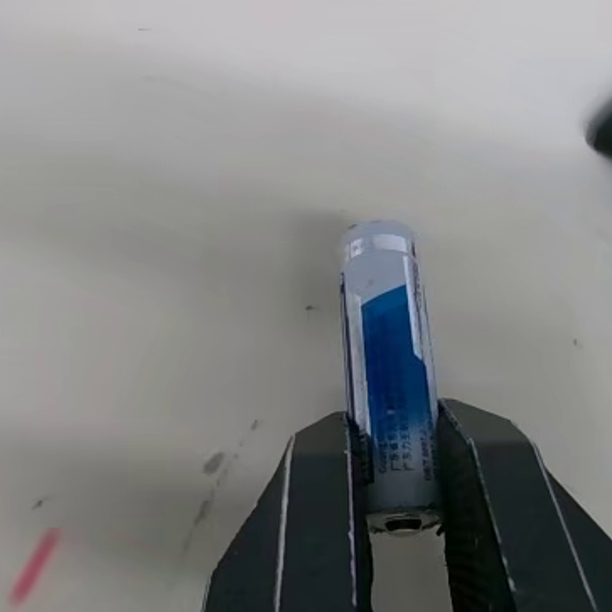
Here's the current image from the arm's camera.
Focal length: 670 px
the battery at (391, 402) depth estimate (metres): 0.093
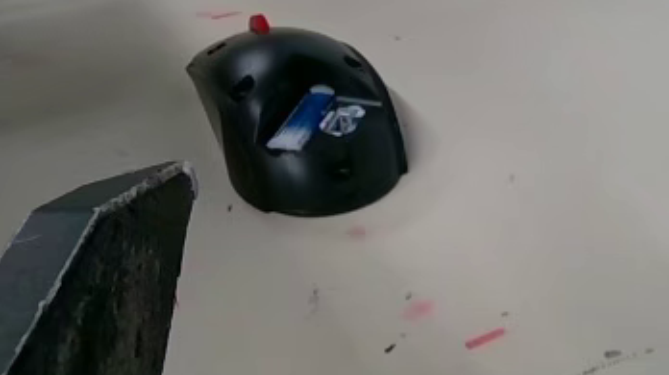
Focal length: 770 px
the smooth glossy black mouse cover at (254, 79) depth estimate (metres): 0.251
